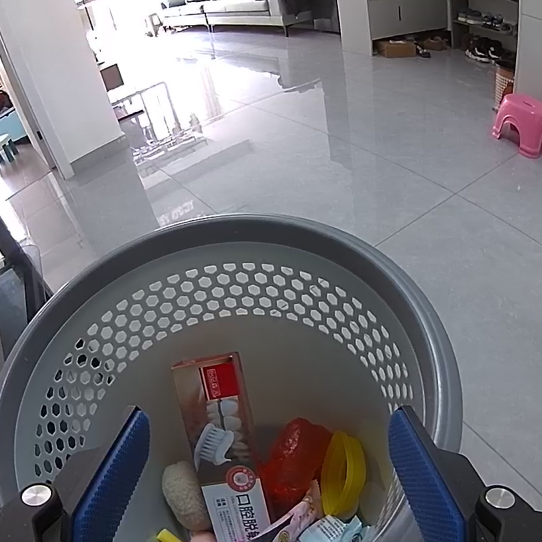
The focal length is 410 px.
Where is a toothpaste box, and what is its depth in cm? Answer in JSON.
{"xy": [220, 444], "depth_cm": 31.5}
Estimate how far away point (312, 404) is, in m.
0.334
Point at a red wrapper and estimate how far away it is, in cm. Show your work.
Location: (297, 457)
Opposite edges: (268, 454), (316, 481)
Size in the image = √((316 - 268)² + (481 - 454)²) = 55 px
Real size ≈ 4.7 cm
Distance = focal length × real size / size in the image = 410 × 4.7 / 55 = 35.0 cm
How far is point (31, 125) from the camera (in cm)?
200.3
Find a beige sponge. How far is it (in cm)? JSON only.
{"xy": [184, 493], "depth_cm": 33.9}
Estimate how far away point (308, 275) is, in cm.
27.3
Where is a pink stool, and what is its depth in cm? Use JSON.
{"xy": [525, 122], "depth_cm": 144.2}
